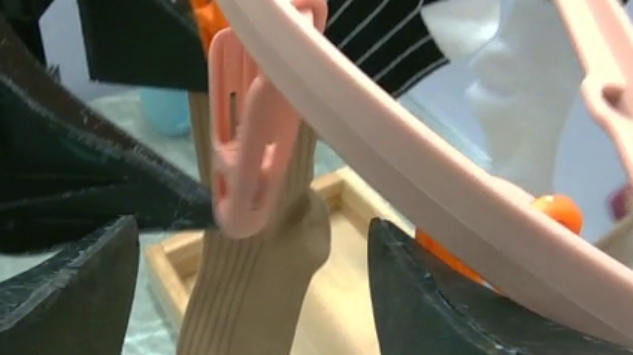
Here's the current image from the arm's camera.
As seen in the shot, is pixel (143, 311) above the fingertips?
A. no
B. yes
A. no
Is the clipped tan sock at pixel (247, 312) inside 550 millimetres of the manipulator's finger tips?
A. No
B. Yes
B. Yes
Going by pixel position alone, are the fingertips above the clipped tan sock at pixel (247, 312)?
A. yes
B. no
A. yes
